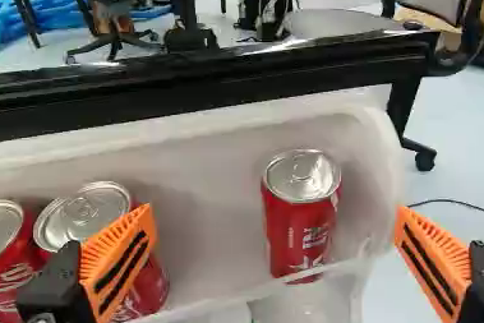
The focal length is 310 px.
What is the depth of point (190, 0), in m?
1.981
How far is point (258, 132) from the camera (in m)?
0.214
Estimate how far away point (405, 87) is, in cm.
23.0
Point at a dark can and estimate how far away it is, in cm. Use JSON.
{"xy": [75, 217], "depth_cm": 18.3}
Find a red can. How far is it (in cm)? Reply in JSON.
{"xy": [303, 179], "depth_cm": 20.7}
